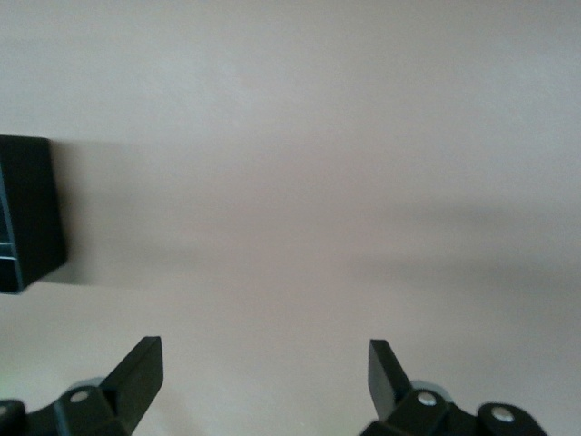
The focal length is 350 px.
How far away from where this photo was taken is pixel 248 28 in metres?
0.494

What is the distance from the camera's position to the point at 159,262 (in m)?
0.600

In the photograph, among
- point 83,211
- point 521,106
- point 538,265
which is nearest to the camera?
point 521,106

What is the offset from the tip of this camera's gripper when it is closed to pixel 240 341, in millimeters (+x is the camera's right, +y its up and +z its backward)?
(-81, -152, -446)

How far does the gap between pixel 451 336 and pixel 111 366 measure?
0.617m

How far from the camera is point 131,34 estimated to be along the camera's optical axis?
20.51 inches

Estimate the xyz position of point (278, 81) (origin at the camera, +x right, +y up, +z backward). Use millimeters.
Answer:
(-21, 199, -504)

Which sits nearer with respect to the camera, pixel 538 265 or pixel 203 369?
pixel 538 265

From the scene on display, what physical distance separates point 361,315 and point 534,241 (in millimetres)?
274

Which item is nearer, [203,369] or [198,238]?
[198,238]

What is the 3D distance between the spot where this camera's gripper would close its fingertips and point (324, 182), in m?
0.385

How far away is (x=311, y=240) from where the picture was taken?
1.803 ft

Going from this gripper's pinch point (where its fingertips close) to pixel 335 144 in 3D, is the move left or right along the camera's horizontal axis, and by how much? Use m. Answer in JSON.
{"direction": "right", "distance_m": 0.073}

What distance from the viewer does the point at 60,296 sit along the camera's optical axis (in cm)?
64.9

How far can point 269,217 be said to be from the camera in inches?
21.73

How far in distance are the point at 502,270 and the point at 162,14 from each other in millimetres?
623

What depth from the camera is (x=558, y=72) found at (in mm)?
449

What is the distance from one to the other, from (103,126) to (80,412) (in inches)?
22.04

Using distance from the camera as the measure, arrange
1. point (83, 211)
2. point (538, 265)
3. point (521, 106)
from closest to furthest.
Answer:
1. point (521, 106)
2. point (538, 265)
3. point (83, 211)

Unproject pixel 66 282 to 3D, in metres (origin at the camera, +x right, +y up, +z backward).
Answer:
(-0.415, -0.117, -0.640)

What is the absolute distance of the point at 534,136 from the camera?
1.539 feet

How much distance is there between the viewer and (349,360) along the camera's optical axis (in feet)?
1.922

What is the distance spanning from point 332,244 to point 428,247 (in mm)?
143

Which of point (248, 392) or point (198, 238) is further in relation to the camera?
point (248, 392)

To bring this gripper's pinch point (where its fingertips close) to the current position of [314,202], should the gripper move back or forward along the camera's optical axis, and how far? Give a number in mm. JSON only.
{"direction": "forward", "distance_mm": 371}

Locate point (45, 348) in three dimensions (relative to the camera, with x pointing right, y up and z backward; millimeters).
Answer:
(-484, -253, -682)

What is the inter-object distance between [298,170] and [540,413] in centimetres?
54.4
